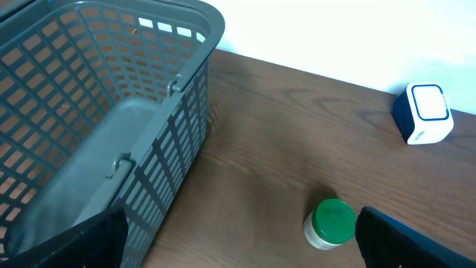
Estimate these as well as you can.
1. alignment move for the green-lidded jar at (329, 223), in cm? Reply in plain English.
Shift 13.9 centimetres right and 21.5 centimetres down.
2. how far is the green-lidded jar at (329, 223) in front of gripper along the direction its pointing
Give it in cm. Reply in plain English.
That'd be 20.2 centimetres.
